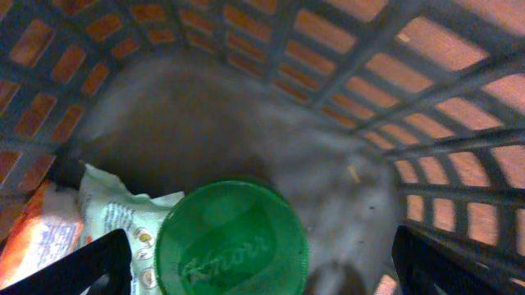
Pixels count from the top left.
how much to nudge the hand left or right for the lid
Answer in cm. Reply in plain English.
1.2 centimeters left or so.

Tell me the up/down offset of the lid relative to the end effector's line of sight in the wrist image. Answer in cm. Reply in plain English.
Just 1.7 centimeters down.

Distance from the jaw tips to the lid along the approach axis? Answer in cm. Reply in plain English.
About 1.3 centimeters.

